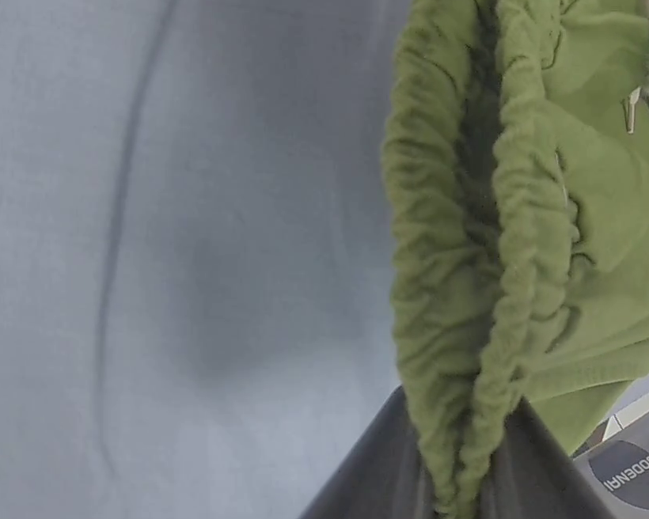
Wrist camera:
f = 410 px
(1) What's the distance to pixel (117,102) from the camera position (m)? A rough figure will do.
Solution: 0.10 m
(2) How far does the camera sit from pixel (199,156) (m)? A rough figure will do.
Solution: 0.11 m
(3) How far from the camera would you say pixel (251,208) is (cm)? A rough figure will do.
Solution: 12 cm
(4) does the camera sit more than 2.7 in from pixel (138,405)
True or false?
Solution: true
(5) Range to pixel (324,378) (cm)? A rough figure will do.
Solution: 14 cm
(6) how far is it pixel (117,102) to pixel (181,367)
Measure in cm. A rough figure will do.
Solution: 7 cm
